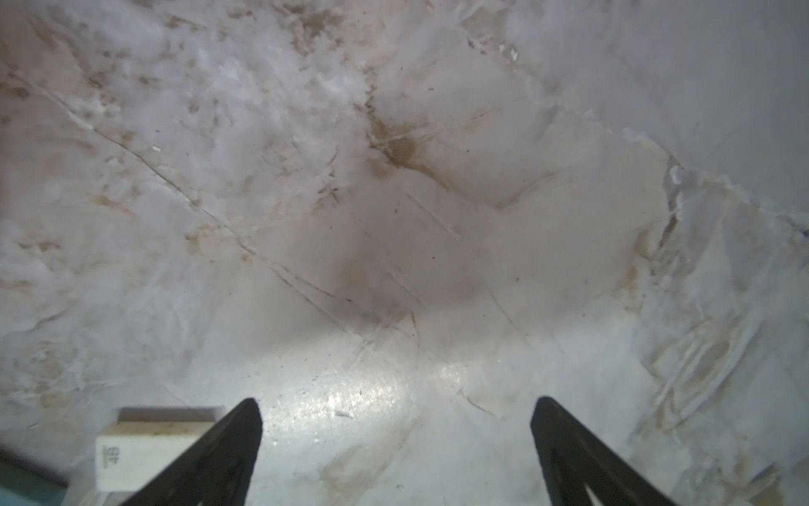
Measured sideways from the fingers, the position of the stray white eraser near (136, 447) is 0.11 m left.
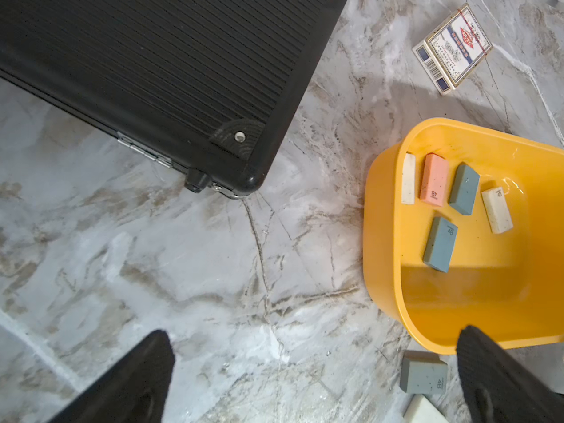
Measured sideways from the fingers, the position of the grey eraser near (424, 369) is 0.10 m right.
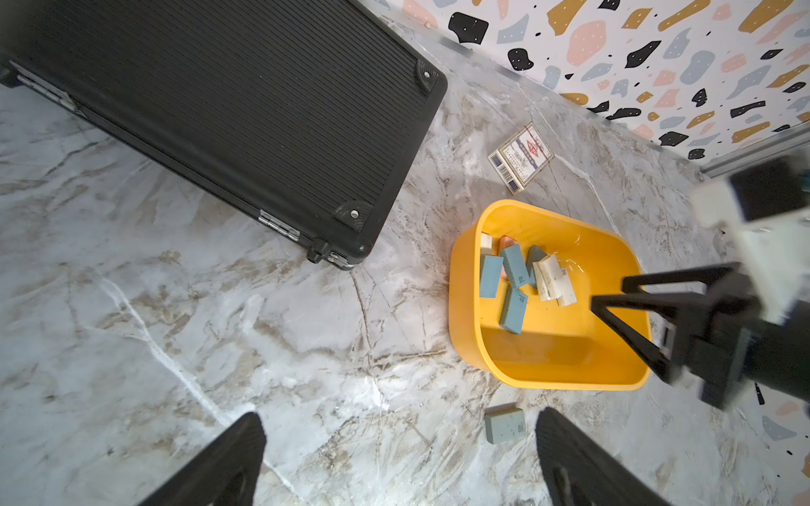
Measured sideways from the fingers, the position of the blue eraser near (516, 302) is 0.13 m right.
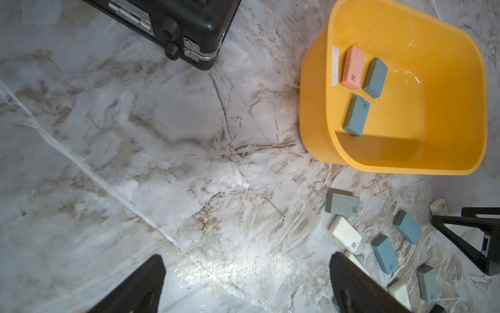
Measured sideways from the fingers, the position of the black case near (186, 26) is 0.05 m left.
